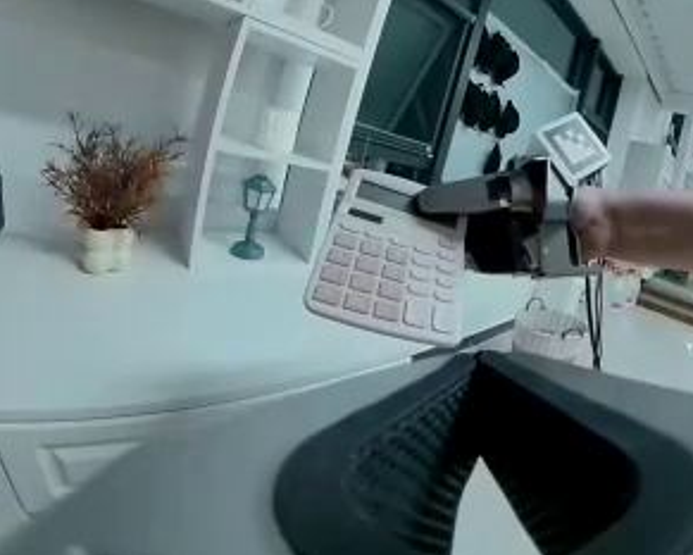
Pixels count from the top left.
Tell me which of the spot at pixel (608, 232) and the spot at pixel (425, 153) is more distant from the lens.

the spot at pixel (425, 153)

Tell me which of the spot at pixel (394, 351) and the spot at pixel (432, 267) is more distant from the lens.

the spot at pixel (394, 351)

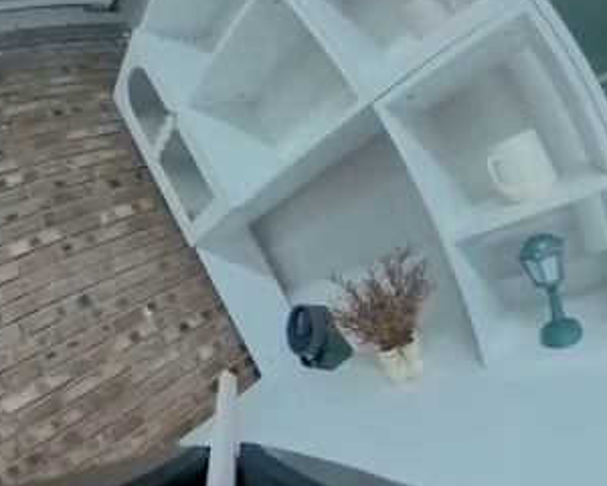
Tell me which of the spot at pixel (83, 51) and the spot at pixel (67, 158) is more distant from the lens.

the spot at pixel (83, 51)

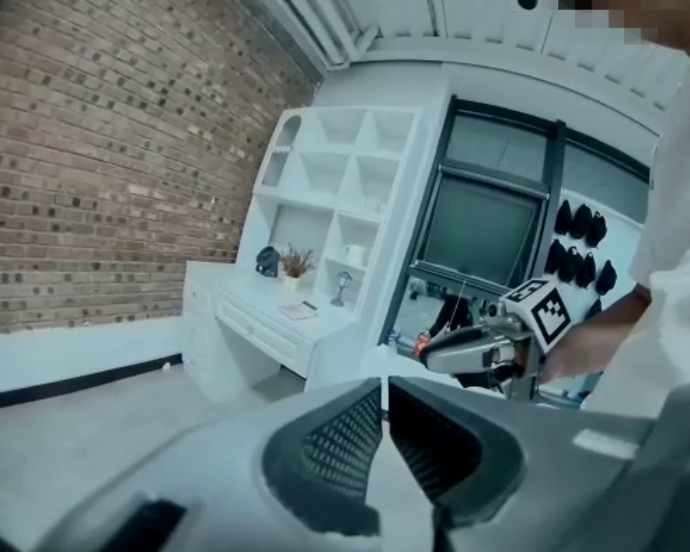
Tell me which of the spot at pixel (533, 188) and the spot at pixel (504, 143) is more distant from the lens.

the spot at pixel (504, 143)

